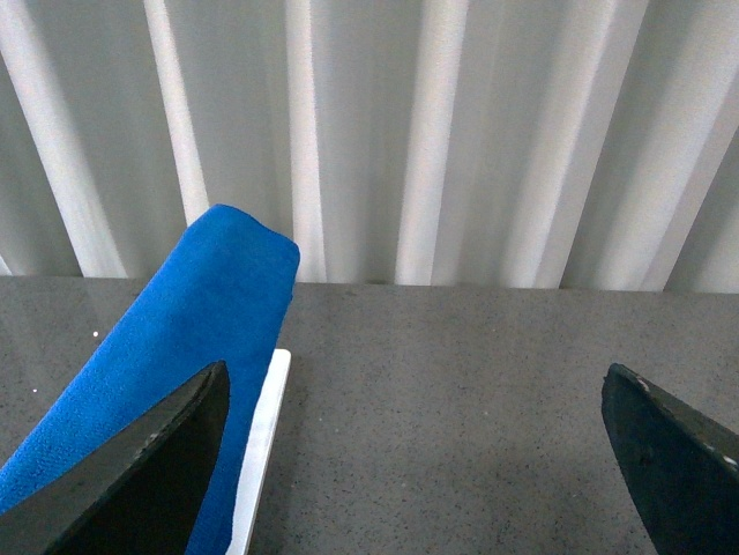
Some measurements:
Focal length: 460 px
Estimate depth: the surface at <36, 148>.
Looks like 0.576 m.
Please report how much more distance separates the camera from the surface at <644, 87> than from the surface at <644, 498>.
Around 0.456 m, I think.
Which is the more faraway one, the surface at <498, 389> or the surface at <86, 304>?
The surface at <86, 304> is more distant.
What's the camera's distance to the surface at <419, 23>?
I'd say 0.496 m.
From where this photo was taken, how far away is the surface at <314, 123>?
Maybe 0.529 m.
